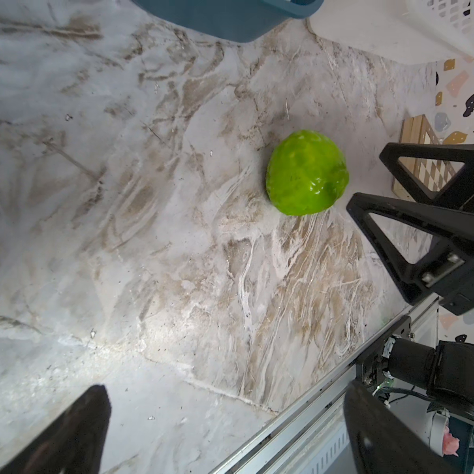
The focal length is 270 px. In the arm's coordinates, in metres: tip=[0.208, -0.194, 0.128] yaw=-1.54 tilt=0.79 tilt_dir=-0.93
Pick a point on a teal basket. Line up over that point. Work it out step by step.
Teal basket: pixel (238, 20)
Where the gripper would land: (121, 318)
Gap right in the picture ~ 0.072 m
Gap up in the picture ~ 0.194 m
Picture right, in the arm's axes = (cos(yaw), sin(yaw)) = (cos(-1.54), sin(-1.54)) = (0.031, -1.000)
Picture up, in the arm's axes = (-sin(yaw), cos(yaw)) = (1.000, 0.031)
Move = gap right * picture right + gap up * picture up = 0.072 * (0.031, -1.000) + 0.194 * (1.000, 0.031) = (0.196, -0.066) m
Target = tip + move = (0.208, -0.194) + (0.196, -0.066) = (0.404, -0.260) m
Distance to move = sqrt(0.196**2 + (-0.066)**2) = 0.207 m
Lined up before moving (within 0.02 m)? 0.207 >= 0.02, so no
